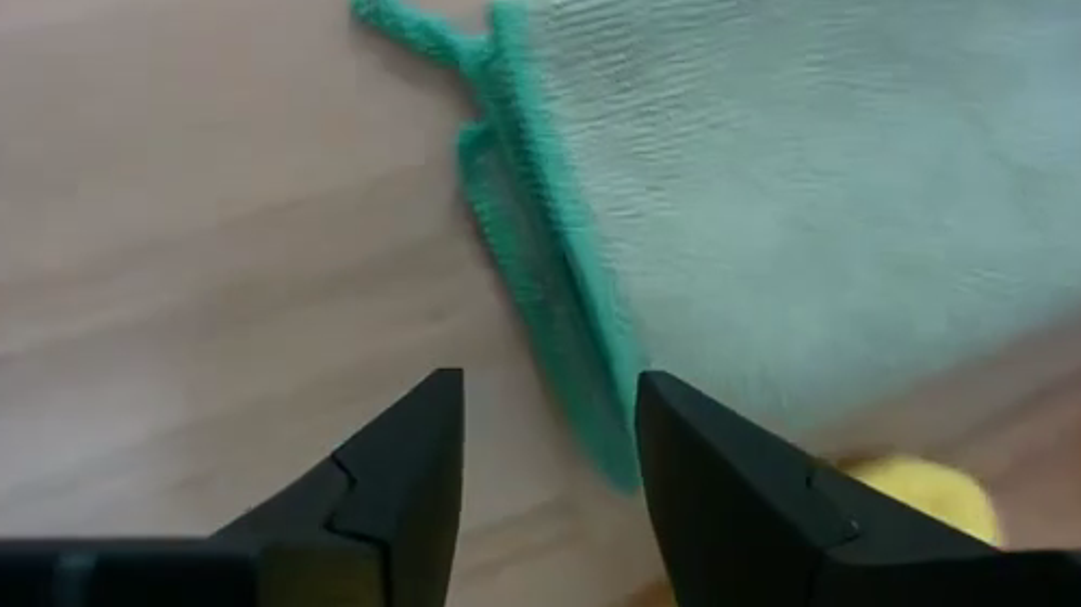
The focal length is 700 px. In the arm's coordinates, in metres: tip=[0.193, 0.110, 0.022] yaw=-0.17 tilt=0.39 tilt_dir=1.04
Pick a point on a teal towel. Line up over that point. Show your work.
Teal towel: at (824, 150)
Spot straight below the gripper: (518, 375)
Gap right in the picture ≈ 0.070 m
Gap up in the picture ≈ 0.051 m
Picture right, in the arm's axes = (cos(yaw), sin(yaw)) = (cos(-0.17), sin(-0.17)) = (0.986, -0.169)
Picture up, in the arm's axes = (-sin(yaw), cos(yaw)) = (0.169, 0.986)
Move = gap right × picture right + gap up × picture up = 0.070 × (0.986, -0.169) + 0.051 × (0.169, 0.986) = (0.078, 0.038) m
Target = tip + move = (0.193, 0.110) + (0.078, 0.038) = (0.271, 0.148) m
Length of the move = √(0.078² + 0.038²) = 0.087 m
Lined up to begin with (within 0.02 m)? 0.087 ≥ 0.02, so no
